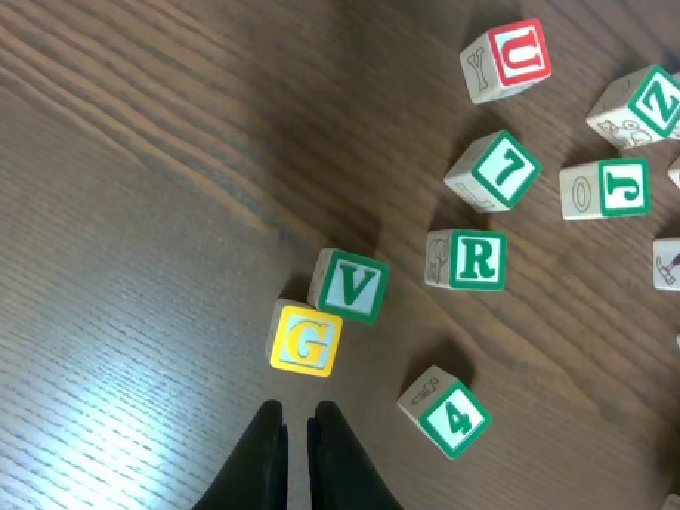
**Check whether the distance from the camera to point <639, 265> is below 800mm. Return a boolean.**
True

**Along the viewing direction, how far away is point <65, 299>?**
231mm

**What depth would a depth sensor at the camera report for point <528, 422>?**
292mm

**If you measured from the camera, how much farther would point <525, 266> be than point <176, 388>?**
44mm

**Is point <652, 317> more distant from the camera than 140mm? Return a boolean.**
True

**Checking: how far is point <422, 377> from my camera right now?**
271mm

